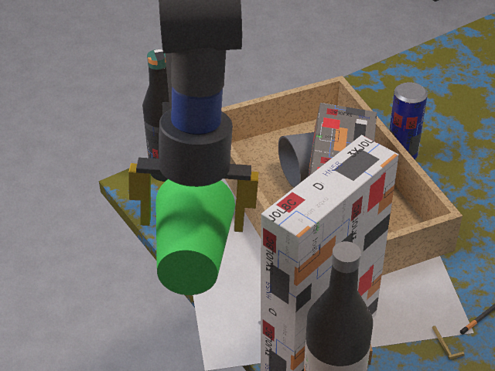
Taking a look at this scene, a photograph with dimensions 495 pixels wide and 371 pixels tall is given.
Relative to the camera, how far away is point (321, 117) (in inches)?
54.04

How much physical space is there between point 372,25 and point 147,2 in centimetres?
87.8

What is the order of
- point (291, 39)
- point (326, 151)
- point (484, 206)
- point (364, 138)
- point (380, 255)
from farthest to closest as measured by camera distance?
point (291, 39) > point (484, 206) > point (326, 151) > point (380, 255) > point (364, 138)

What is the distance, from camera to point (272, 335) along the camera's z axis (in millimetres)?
1114

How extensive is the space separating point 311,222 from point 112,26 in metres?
2.536

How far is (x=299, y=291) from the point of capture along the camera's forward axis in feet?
3.370

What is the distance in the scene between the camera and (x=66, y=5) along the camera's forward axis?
11.396 ft

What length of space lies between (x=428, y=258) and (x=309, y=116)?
1.211 feet

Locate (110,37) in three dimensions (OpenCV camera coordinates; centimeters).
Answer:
(-50.6, -54.9, 330.8)

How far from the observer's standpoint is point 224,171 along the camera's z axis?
0.868 meters

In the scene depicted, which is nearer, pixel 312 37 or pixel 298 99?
pixel 298 99

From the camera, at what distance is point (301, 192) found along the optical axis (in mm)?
1013

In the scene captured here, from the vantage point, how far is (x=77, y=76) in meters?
3.127

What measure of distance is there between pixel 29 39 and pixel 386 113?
2.044 m

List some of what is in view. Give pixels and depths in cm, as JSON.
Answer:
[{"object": "box", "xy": [310, 239], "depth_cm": 98.5}, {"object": "hex key", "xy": [445, 345], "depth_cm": 121.8}]

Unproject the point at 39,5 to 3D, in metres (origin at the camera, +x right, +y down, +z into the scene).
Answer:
(-0.809, -0.704, 3.479)

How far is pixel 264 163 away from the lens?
4.927 ft

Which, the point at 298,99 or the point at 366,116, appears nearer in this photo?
the point at 366,116
